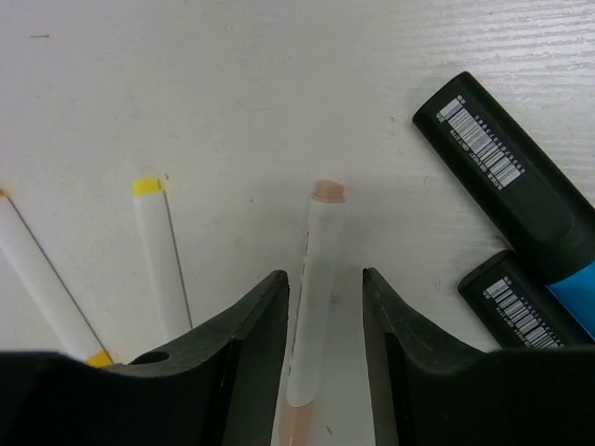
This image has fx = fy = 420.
Relative to my fingers, the yellow cap at <144, 185> is on my left.
To reach the blue marker at <556, 232>, the hand has to go right.
